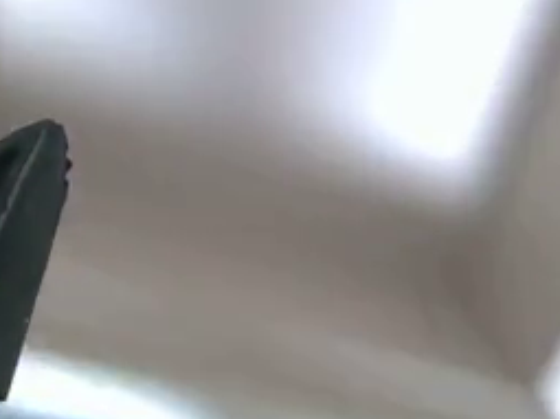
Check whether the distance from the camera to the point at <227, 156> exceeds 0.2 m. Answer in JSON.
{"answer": true}
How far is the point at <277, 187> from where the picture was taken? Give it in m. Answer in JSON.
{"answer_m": 0.471}
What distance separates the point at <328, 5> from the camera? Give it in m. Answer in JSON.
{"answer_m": 0.436}
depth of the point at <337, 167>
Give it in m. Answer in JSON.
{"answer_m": 0.473}
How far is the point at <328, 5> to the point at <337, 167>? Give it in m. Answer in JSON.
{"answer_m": 0.106}
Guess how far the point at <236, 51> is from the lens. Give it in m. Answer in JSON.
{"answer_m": 0.440}
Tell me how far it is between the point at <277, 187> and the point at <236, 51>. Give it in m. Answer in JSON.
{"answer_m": 0.093}
